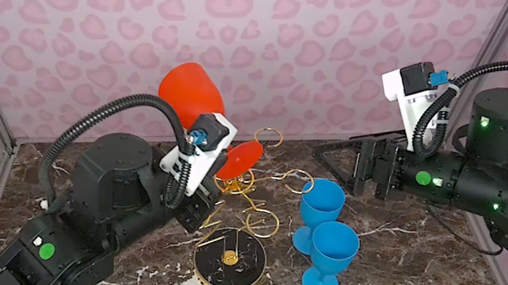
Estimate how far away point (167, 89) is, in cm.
68.5
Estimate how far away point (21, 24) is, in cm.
100.6
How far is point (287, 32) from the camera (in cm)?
102.9
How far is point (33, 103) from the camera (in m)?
1.178
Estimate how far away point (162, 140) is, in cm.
123.3
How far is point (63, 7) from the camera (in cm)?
98.0
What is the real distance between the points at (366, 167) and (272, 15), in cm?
62.2
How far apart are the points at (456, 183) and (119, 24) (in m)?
0.793
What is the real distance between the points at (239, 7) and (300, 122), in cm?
38.0
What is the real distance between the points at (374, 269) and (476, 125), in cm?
62.3
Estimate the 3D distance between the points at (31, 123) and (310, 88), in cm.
73.9
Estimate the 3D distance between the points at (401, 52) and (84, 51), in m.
0.738
